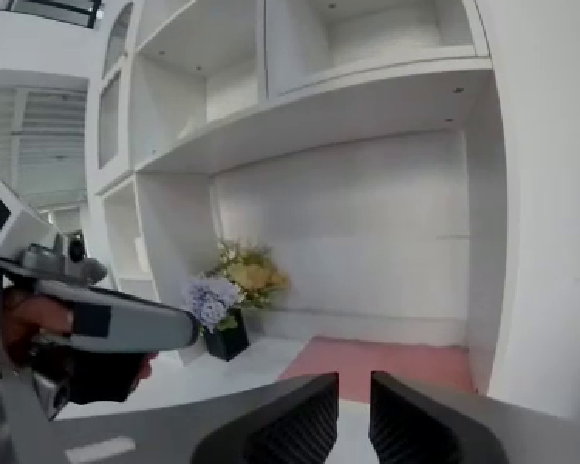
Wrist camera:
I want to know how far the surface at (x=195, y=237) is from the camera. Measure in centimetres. 69.4 cm.
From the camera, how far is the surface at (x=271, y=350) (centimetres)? 61.4 cm.
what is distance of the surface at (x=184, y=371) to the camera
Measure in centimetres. 57.2 cm.
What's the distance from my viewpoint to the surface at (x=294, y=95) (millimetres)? 311 mm.
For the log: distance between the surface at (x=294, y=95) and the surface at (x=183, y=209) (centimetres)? 48.3 cm.
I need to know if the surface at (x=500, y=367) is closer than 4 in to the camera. No.
